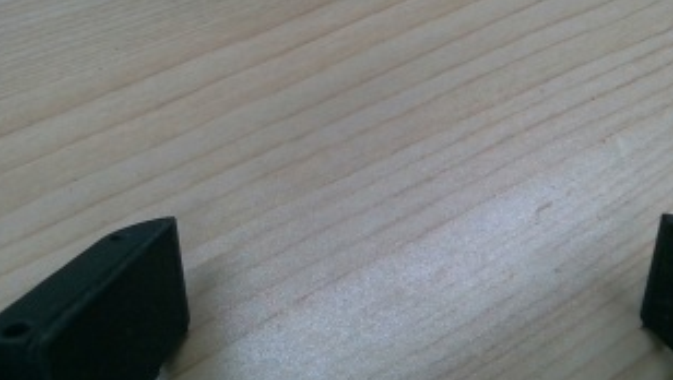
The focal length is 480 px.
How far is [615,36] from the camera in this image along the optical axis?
0.117 metres

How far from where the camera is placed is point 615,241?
0.295ft

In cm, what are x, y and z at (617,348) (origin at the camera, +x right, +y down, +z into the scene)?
(5.0, 2.8, 8.0)

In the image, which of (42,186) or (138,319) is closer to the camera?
(138,319)

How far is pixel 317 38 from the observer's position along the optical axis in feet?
0.398

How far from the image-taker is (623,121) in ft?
0.341

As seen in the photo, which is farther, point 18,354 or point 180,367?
point 180,367

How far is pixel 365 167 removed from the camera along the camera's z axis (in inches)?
4.00

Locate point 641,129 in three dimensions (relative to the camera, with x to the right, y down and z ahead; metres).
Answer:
(0.068, -0.013, 0.102)

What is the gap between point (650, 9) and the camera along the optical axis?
0.121m

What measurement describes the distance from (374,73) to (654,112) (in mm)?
65

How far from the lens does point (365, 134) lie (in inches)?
4.17

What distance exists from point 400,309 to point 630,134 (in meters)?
0.065

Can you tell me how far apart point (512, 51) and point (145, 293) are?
98 millimetres

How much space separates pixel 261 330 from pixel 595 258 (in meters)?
0.065

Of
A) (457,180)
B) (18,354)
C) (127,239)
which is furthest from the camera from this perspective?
(457,180)

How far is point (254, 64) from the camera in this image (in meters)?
0.117

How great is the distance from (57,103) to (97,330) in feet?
0.249

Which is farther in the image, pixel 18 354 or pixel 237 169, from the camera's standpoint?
pixel 237 169

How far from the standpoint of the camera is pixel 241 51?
0.393 ft

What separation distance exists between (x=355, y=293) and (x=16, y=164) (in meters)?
0.078

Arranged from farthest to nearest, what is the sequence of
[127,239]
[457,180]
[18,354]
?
[457,180] > [127,239] > [18,354]

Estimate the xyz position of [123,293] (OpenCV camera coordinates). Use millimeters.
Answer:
(-28, 14, 63)
